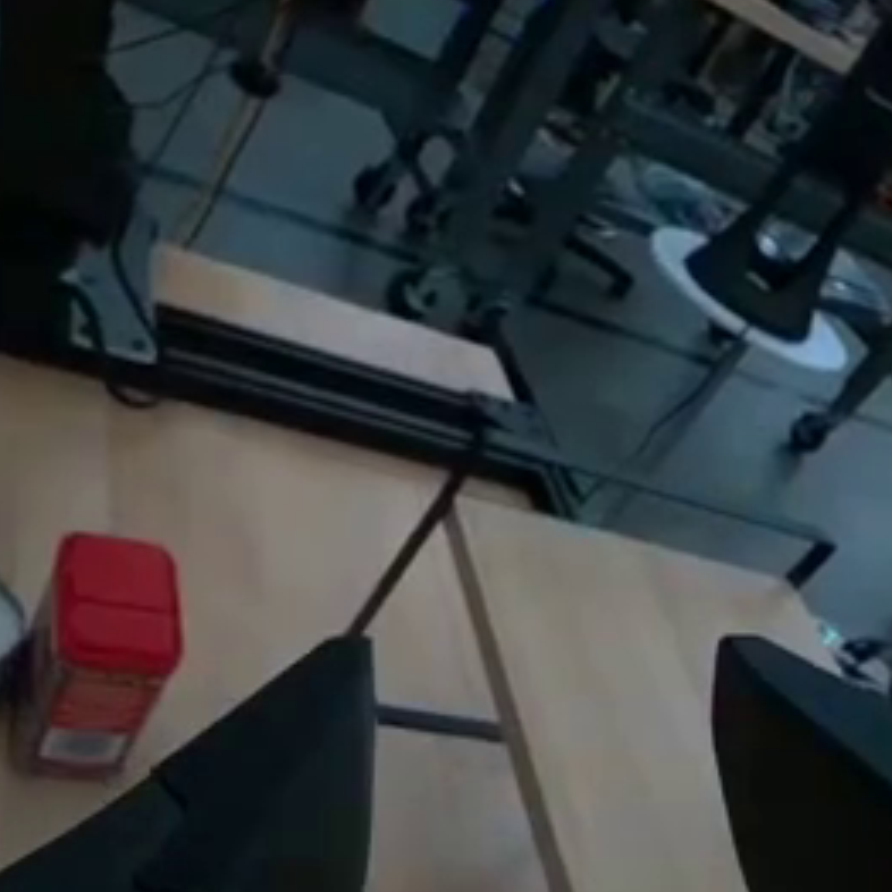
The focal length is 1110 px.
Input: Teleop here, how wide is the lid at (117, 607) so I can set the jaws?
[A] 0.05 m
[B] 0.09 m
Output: A
